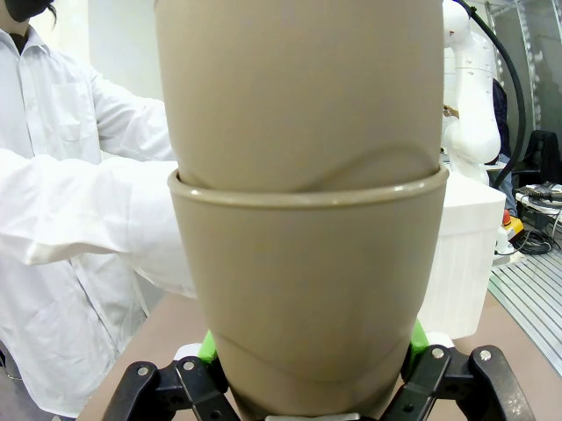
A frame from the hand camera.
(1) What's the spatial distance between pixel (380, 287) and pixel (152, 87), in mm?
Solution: 2894 mm
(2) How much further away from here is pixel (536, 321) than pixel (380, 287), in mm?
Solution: 432 mm
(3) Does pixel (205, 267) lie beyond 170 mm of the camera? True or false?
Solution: false
